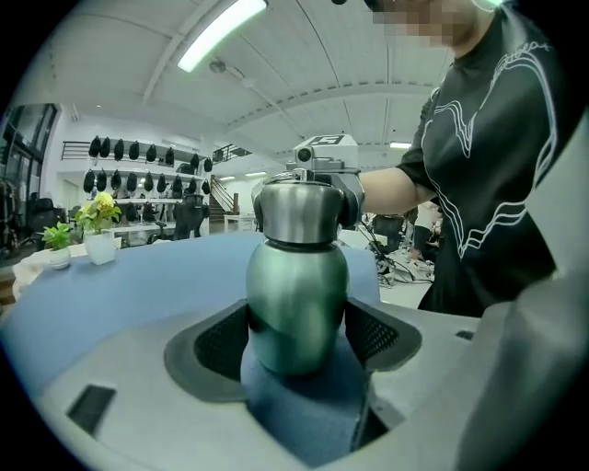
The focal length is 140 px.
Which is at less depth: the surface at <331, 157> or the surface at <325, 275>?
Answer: The surface at <325, 275>.
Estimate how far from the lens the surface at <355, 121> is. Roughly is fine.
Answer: Approximately 2264 mm.
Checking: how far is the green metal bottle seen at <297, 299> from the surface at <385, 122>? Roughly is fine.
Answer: Approximately 3435 mm.
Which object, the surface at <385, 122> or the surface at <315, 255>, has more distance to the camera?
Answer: The surface at <385, 122>.
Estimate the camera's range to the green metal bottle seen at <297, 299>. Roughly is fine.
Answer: Approximately 81 mm.
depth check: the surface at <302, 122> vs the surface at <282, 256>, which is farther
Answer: The surface at <302, 122>.
